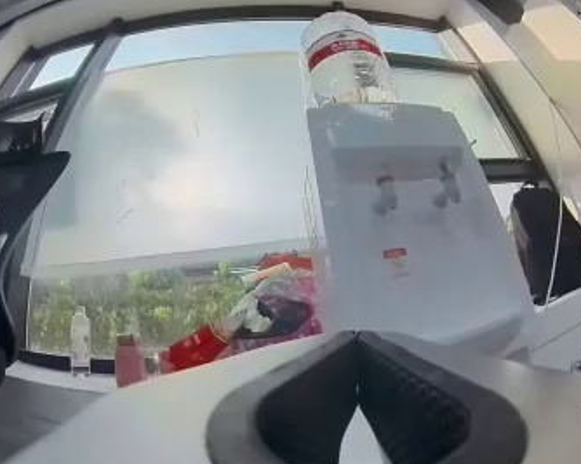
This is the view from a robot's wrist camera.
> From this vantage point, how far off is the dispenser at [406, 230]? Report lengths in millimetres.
Maybe 369 mm.
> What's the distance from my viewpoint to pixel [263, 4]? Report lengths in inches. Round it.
It's roughly 61 in from the lens.
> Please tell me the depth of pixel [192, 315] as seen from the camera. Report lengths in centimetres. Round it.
That's 96 cm.
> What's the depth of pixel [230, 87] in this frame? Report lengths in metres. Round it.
1.30 m or so.
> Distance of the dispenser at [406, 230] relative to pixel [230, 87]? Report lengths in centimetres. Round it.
131 cm
